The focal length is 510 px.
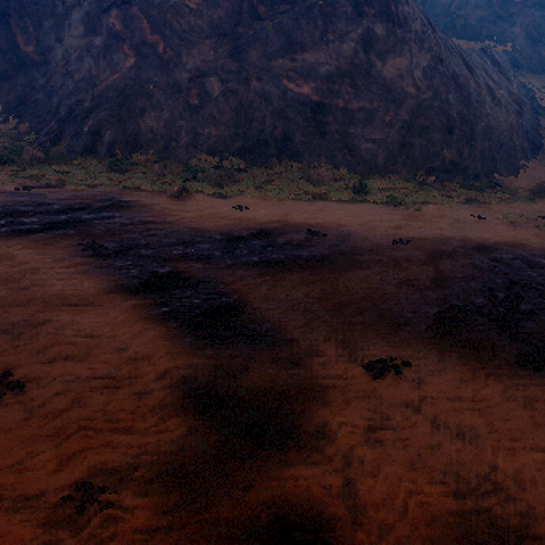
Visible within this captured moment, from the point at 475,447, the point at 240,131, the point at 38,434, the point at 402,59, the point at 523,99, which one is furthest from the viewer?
the point at 523,99

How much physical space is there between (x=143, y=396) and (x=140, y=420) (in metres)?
0.55

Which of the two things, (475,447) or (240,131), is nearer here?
(475,447)

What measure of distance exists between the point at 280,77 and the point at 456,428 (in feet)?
75.3

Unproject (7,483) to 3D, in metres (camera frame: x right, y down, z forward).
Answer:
(-2.64, 2.19, 5.62)

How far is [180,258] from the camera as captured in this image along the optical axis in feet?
41.8

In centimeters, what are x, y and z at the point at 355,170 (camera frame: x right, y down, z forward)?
(405, -474, 2413)

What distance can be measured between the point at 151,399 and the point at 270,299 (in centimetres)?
391

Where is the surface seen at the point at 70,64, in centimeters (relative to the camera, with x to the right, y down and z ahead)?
(-1013, -1073, 3005)

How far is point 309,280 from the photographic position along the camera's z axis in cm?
1152

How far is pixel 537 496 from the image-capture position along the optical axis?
4.91 metres

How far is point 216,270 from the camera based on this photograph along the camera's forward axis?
39.2 feet

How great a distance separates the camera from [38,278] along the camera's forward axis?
36.5 feet

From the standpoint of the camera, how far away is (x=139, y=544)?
4776 mm

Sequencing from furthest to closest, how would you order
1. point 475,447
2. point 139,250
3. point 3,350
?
1. point 139,250
2. point 3,350
3. point 475,447

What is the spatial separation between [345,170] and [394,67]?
23.0 ft

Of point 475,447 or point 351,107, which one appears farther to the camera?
point 351,107

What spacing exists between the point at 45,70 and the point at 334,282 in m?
25.6

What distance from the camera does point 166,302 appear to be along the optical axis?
1013 centimetres

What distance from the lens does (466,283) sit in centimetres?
1161

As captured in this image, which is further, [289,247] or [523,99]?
[523,99]

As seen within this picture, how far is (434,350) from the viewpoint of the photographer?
8.37 m

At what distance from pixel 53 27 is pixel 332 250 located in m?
26.8
